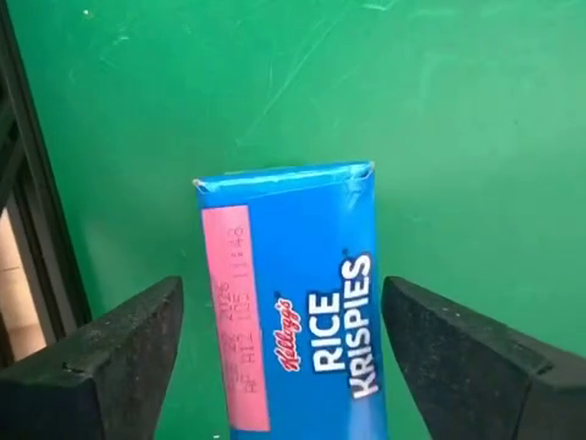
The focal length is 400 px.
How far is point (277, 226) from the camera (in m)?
0.089
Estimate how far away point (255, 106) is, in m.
0.206
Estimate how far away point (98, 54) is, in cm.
20.4
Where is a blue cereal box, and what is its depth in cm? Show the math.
Position in the image: (286, 215)
Opposite edges: (215, 309), (378, 300)
Size in the image = sqrt((378 - 215)**2 + (309 - 300)**2) = 163 px
Actual size ~ 3.9 cm
Depth = focal length * actual size / size in the image = 400 * 3.9 / 163 = 9.6 cm
